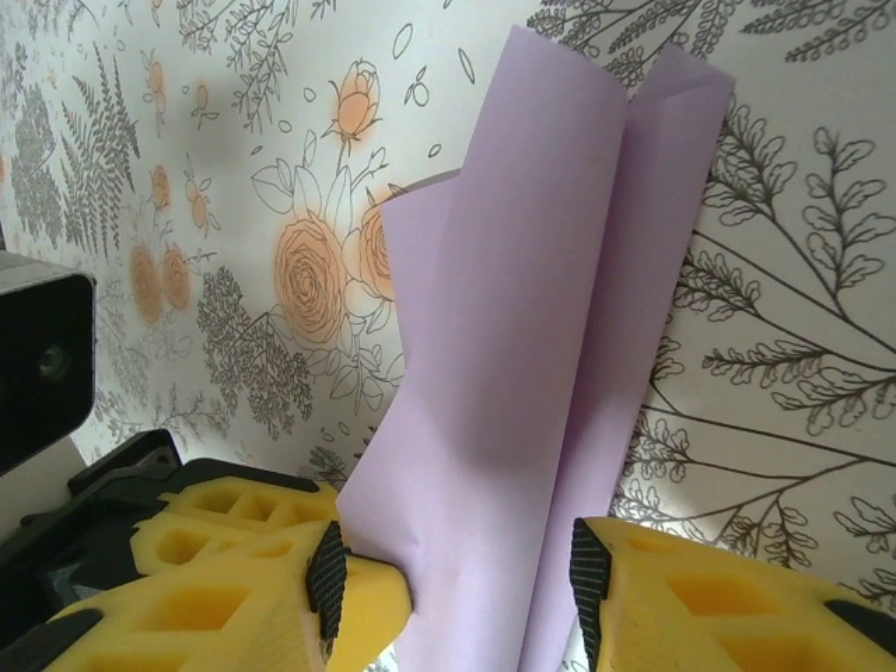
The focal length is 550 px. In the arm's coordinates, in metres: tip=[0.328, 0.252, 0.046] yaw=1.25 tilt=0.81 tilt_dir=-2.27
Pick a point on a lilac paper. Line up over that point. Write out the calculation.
Lilac paper: pixel (445, 497)
Going straight down, the gripper lands at: (528, 504)
Error right in the image ≈ -0.017 m
Error up in the image ≈ -0.002 m
Image right, in the arm's axes = (cos(yaw), sin(yaw)) = (cos(1.25), sin(1.25)) = (0.315, 0.949)
Image up, in the arm's axes = (-sin(yaw), cos(yaw)) = (-0.949, 0.315)
Move = error right × image right + error up × image up = -0.017 × (0.315, 0.949) + (-0.002) × (-0.949, 0.315) = (-0.003, -0.017) m
Goal = tip + move = (0.328, 0.252) + (-0.003, -0.017) = (0.325, 0.235) m
Distance to move = √((-0.003)² + (-0.017)²) = 0.017 m
Lined up already (within 0.02 m)? 0.017 < 0.02, so yes
